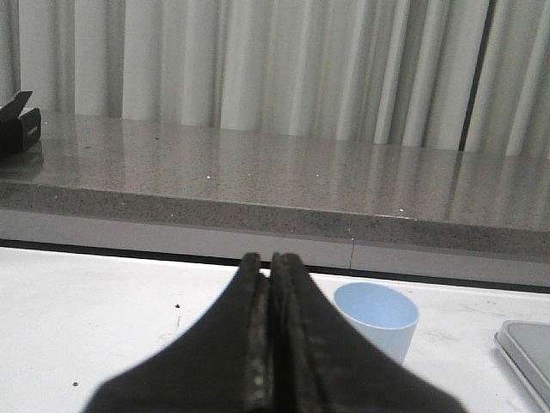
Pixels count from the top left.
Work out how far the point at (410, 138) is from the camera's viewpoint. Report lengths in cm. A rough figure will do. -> 118
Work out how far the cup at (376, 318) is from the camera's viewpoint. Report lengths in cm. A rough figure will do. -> 41
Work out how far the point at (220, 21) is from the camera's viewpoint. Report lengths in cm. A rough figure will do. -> 110
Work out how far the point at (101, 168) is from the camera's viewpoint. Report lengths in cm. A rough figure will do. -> 68
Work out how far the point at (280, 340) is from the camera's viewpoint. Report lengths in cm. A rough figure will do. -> 9
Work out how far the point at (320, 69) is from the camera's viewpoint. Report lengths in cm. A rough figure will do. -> 114
